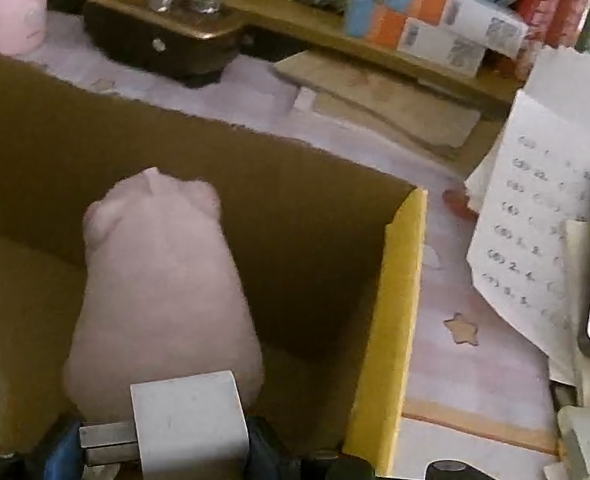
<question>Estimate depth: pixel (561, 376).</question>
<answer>Around 336 mm</answer>
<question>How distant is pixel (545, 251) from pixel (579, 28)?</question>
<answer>Around 328 mm</answer>
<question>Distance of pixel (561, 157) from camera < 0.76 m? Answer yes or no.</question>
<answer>Yes</answer>
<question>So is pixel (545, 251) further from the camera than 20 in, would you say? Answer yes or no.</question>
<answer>No</answer>
